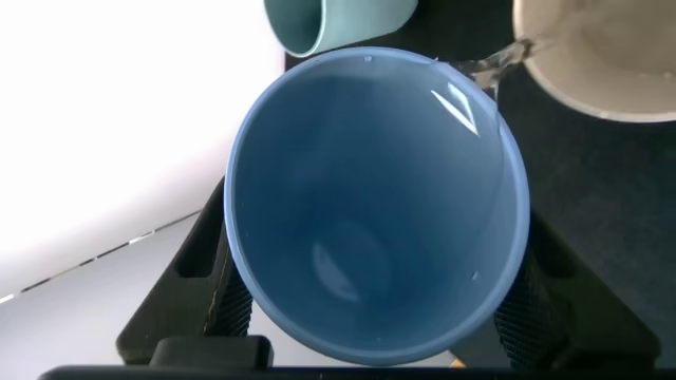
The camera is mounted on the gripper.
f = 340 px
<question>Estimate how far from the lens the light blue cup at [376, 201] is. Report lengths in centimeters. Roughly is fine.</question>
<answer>12 centimeters</answer>
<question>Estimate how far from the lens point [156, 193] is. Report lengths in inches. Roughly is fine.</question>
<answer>19 inches</answer>
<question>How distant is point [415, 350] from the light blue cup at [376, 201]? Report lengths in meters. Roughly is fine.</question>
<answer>0.06 meters</answer>
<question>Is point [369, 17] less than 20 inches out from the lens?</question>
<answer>yes</answer>
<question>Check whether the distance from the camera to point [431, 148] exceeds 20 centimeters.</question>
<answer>no</answer>
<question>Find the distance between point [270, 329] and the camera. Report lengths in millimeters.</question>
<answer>430 millimeters</answer>
